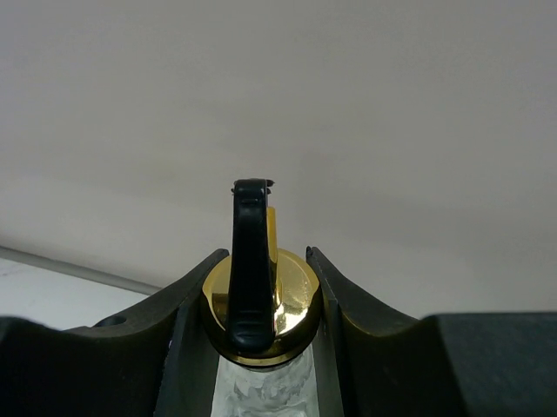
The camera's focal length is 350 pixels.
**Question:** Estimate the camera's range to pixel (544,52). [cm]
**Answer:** Approximately 27.3cm.

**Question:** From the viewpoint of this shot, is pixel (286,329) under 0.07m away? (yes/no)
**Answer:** No.

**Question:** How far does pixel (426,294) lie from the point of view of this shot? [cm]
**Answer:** Approximately 49.2cm.

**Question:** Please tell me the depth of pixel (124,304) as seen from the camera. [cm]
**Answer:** Approximately 61.1cm.

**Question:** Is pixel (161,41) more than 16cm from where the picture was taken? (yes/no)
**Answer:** Yes.

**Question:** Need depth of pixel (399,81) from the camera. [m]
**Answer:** Approximately 0.312m.

